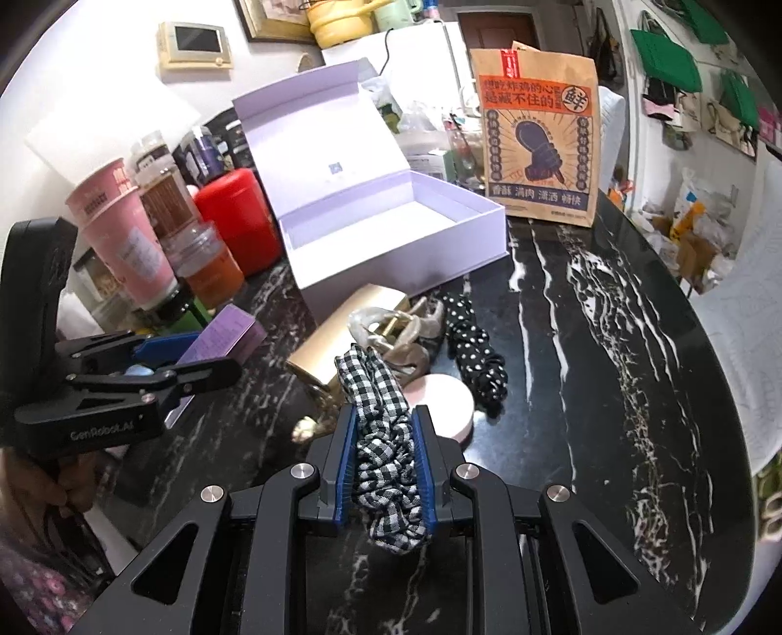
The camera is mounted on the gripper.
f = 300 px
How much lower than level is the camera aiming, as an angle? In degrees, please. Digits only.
41
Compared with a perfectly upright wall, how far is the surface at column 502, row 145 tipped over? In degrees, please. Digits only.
3
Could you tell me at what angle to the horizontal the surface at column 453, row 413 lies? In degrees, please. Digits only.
1
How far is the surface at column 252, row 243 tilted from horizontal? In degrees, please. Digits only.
89
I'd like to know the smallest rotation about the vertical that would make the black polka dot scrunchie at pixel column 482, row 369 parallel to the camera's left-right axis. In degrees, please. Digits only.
82
